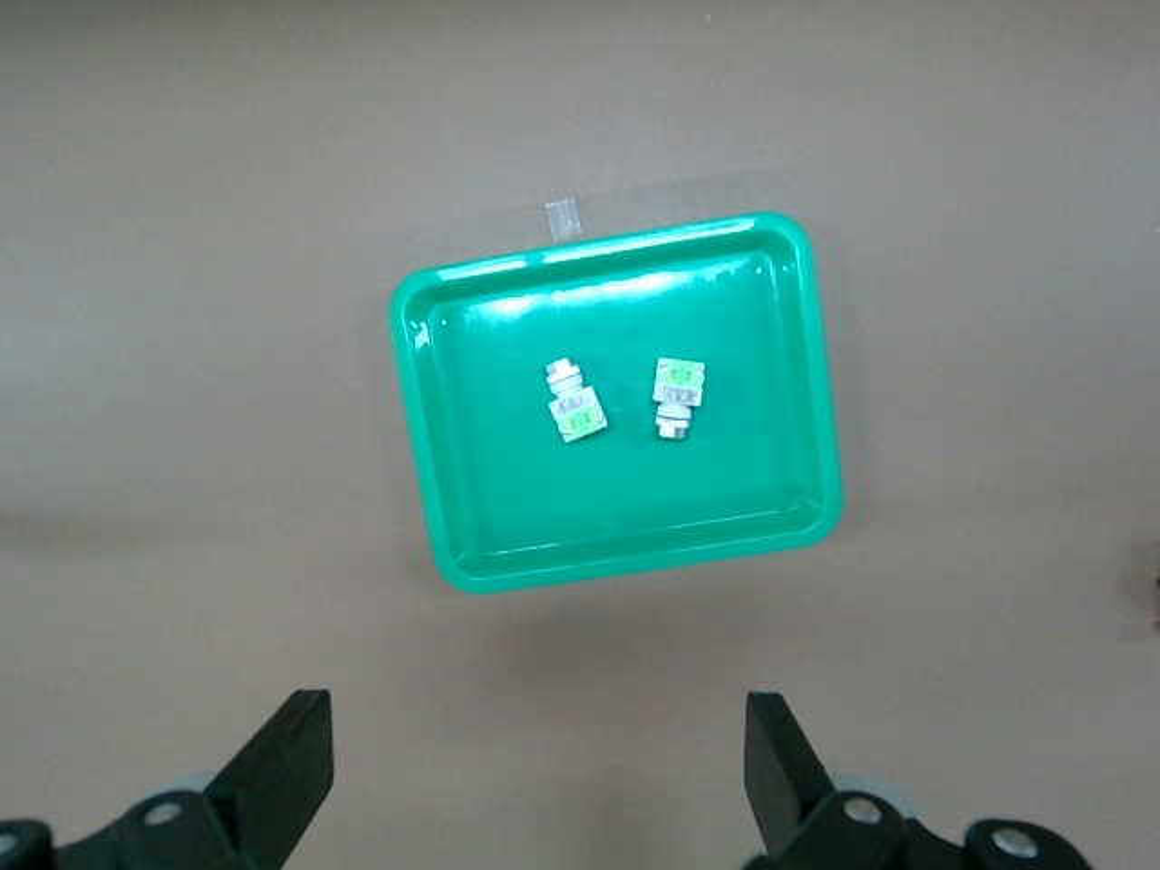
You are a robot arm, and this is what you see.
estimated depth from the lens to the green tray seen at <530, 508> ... 0.601 m
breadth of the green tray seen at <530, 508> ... 0.327 m
